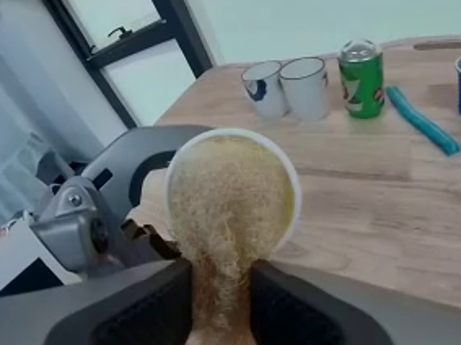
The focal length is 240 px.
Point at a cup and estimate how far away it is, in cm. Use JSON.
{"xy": [303, 77], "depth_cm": 35.5}
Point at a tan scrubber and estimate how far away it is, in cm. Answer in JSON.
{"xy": [230, 189], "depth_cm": 10.4}
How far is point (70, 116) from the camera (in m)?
1.622
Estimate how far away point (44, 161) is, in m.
1.654
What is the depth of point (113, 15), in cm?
124.1
